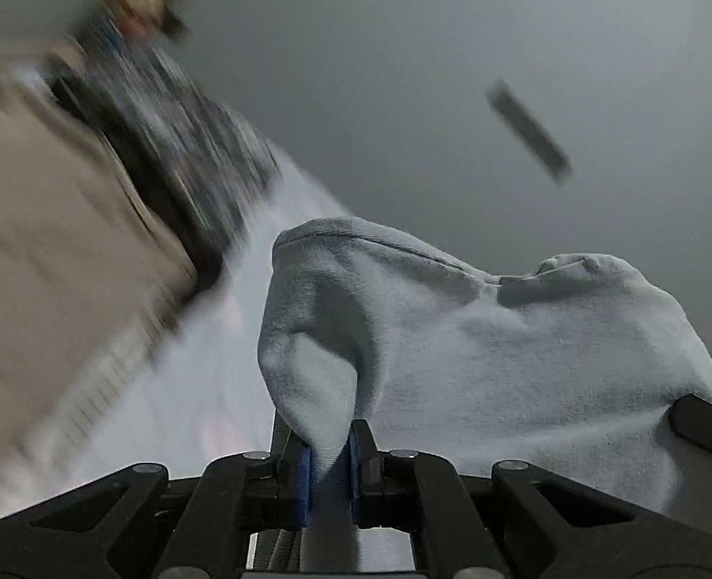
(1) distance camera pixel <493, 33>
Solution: 1.65 m
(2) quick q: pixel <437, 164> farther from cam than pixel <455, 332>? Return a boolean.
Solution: True
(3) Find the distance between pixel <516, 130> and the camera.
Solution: 1.78 m
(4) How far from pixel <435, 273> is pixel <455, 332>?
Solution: 0.02 m
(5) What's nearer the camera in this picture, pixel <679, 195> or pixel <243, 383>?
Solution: Pixel <243, 383>
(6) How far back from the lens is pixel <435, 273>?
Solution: 0.15 m
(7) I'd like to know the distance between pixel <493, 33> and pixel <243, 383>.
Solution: 1.68 m
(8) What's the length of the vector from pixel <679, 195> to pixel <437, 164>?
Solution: 1.07 m
